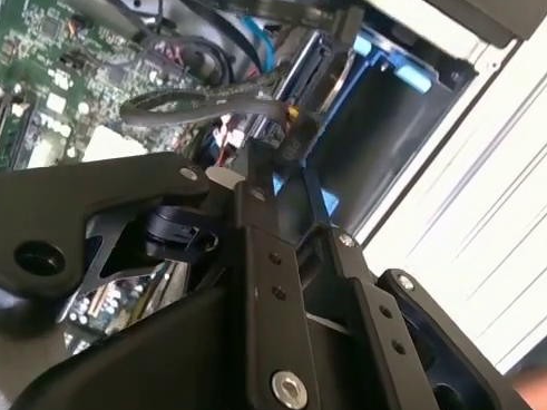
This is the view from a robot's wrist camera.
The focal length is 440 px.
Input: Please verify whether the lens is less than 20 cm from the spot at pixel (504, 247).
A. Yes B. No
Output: B
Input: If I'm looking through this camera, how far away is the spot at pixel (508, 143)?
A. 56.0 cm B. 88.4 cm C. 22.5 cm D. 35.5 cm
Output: D
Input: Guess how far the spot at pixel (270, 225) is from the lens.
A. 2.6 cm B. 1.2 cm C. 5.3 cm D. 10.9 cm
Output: D
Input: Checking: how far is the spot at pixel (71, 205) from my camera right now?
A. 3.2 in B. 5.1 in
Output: A
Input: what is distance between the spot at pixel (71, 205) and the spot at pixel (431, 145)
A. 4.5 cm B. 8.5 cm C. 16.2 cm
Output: C
